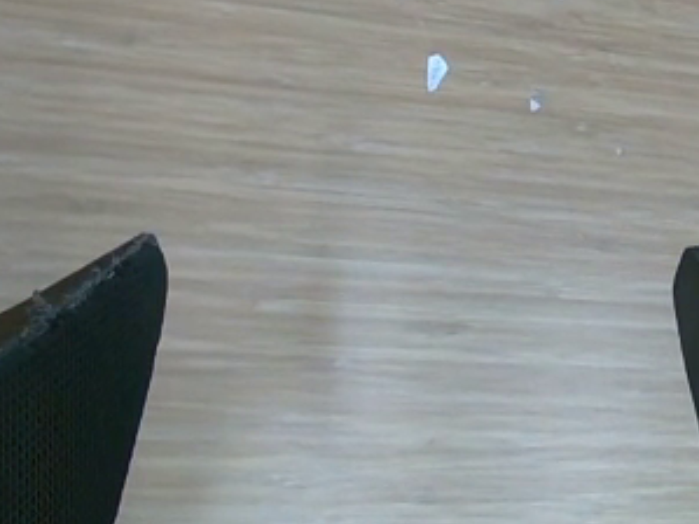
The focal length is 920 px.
- What depth does the camera see the spot at pixel [634, 345] at in inches?
- 15.7 in
- Camera-to-spot at pixel [284, 115] range in inches?
- 14.9 in
- The spot at pixel [284, 115] and the spot at pixel [634, 345]: distance in inches?
- 7.1 in
- Report the depth value at the spot at pixel [274, 501]. In inches, please.
- 14.7 in
- From the spot at pixel [274, 501], how far is the spot at pixel [111, 228] in inches?
- 4.9 in
- How far away does the spot at pixel [141, 108] sit from the point where this was shot in inches?
- 14.6 in
- How far is the spot at pixel [358, 36] from where the picture was taken in inches?
- 15.2 in
